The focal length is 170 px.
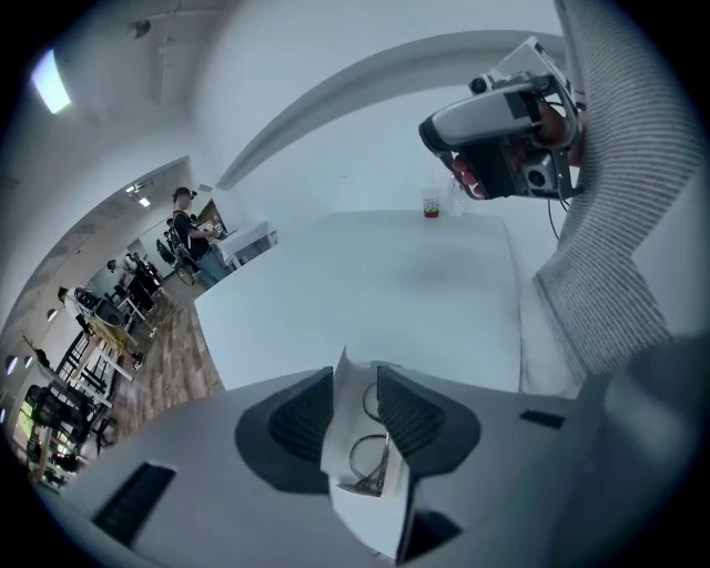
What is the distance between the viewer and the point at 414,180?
72.1 cm

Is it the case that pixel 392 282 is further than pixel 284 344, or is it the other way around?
pixel 392 282

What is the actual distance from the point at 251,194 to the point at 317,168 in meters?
1.191

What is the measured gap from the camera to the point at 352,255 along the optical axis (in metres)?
0.543

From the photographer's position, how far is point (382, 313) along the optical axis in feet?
1.049

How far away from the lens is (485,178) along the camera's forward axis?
10.6cm

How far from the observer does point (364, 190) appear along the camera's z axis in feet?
2.981

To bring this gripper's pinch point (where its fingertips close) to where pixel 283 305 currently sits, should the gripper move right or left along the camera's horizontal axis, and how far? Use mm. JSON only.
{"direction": "left", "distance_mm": 195}

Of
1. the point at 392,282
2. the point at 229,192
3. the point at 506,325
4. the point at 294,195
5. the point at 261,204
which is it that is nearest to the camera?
the point at 506,325

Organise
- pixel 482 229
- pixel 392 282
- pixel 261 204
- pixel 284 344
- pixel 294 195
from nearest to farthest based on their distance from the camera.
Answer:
pixel 284 344 < pixel 392 282 < pixel 482 229 < pixel 294 195 < pixel 261 204

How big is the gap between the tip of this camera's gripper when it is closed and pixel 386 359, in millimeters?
152

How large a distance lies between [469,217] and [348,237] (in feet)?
1.729

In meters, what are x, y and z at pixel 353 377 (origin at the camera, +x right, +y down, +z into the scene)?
(-0.004, 0.131, 0.217)

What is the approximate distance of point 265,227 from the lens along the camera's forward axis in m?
1.772

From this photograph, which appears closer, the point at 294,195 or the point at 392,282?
the point at 392,282

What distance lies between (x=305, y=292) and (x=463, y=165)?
1.361 ft

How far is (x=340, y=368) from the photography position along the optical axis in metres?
0.194

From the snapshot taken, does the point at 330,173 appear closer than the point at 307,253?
No

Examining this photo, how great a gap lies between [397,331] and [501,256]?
367mm

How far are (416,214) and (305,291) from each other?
2.081 feet

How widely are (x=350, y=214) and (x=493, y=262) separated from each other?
0.822m

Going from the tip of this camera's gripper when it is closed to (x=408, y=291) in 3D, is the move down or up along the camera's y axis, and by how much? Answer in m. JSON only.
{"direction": "up", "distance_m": 0.039}

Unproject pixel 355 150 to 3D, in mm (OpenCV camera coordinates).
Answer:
(-2, -740, 776)

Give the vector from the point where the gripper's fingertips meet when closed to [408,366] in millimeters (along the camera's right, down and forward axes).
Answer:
(70, 67, 116)

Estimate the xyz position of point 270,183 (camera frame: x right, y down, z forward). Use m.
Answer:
(-0.806, -0.953, 1.337)

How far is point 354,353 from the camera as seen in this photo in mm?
266

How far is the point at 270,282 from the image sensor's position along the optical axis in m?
0.531
